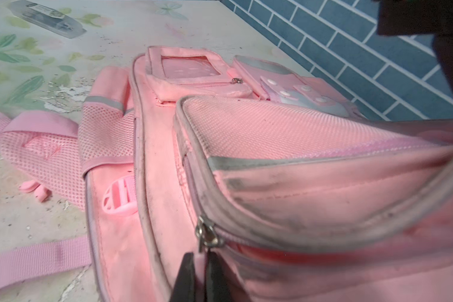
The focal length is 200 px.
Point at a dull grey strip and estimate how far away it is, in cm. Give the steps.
Pixel: (92, 98)
Opposite edges: (86, 97), (123, 106)
Apparent span = sqrt((123 - 86)^2 + (106 - 97)^2) = 38 px
Physical span ≈ 4.3 cm
Distance from the camera = focal length * physical span / apparent span = 200 * 4.3 / 38 = 22.6 cm
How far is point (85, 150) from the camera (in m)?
0.187
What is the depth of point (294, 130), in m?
0.150
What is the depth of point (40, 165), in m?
0.200
